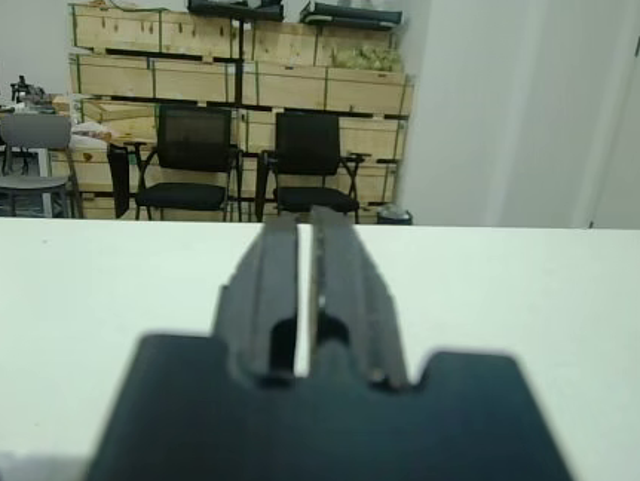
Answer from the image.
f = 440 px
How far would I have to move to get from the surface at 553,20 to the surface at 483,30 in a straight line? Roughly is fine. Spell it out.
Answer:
Thirty-nine centimetres.
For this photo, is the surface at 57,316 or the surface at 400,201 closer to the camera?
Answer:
The surface at 57,316.
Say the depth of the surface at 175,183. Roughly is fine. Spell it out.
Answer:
Two hundred forty-one centimetres.
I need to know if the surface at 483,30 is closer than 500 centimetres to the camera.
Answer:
Yes.
